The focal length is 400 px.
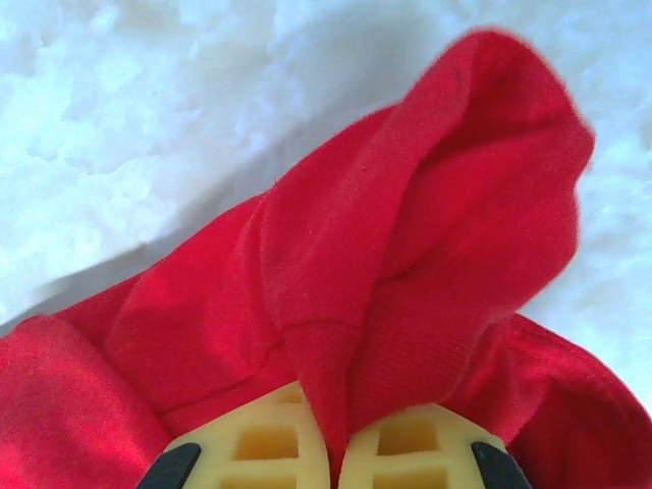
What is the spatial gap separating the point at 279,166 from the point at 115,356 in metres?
0.12

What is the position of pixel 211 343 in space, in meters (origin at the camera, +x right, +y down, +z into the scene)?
(-0.052, 0.043, 0.180)

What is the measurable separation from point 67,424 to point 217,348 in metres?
0.08

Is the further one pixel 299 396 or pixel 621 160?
pixel 621 160

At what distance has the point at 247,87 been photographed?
0.695ft

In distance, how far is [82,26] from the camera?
21.9 centimetres

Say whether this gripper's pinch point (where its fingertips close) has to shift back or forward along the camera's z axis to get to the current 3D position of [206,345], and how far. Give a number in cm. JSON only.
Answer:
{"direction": "forward", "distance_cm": 8.7}

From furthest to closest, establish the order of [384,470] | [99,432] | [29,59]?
[29,59] → [99,432] → [384,470]

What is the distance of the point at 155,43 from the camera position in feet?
0.71

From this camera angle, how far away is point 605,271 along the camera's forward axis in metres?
0.20

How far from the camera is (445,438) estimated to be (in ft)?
0.21

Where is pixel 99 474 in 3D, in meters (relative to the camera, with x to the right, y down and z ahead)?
(-0.099, 0.098, 0.173)

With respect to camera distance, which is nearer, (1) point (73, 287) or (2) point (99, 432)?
(2) point (99, 432)

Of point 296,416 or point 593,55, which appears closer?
point 296,416

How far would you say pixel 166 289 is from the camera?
18.8 centimetres

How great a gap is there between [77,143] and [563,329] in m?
0.27

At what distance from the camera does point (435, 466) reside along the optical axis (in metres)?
0.06

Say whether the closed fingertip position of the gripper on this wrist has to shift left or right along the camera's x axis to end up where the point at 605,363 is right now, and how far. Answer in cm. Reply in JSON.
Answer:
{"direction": "right", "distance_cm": 13.6}

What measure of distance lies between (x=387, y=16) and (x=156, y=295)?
184mm

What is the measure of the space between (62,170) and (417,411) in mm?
227

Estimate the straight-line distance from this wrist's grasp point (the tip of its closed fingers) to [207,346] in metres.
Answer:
0.10

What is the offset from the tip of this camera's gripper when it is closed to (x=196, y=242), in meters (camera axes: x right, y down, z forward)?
(-0.062, -0.038, 0.096)

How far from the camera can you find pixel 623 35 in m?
0.20

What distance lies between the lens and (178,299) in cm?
18.8

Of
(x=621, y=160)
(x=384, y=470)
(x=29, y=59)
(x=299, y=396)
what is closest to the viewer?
(x=384, y=470)

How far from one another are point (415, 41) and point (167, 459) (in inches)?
8.47

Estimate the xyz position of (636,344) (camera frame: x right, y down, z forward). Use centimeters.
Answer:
(15.2, 4.7, 19.4)
